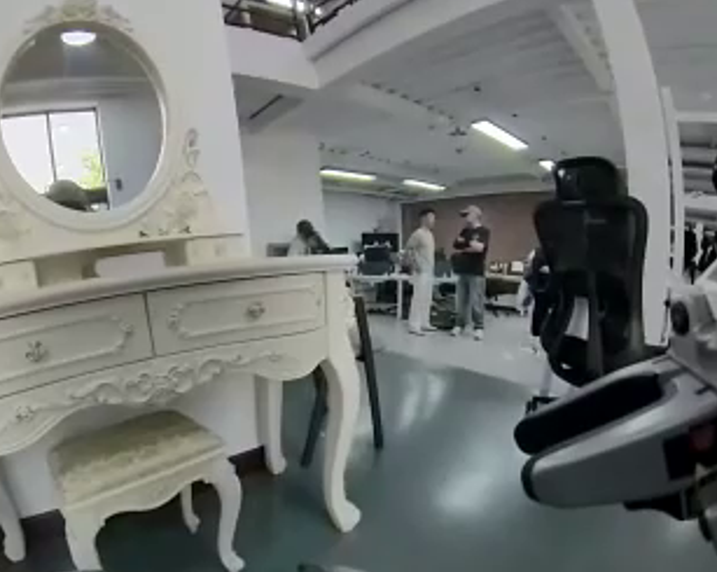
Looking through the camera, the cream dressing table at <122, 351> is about 18.9 inches away.
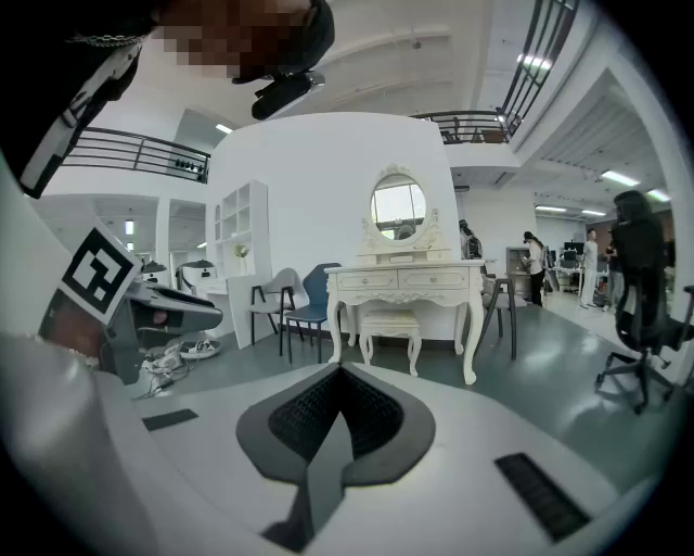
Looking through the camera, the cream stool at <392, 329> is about 36.9 inches away.
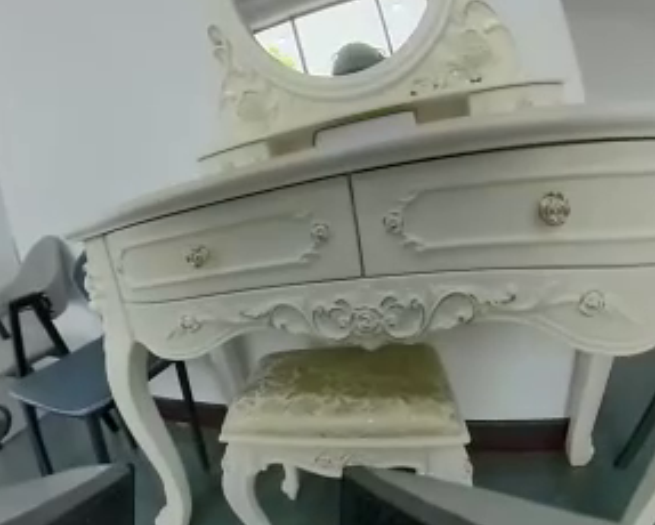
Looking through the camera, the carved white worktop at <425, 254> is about 15.0 inches away.
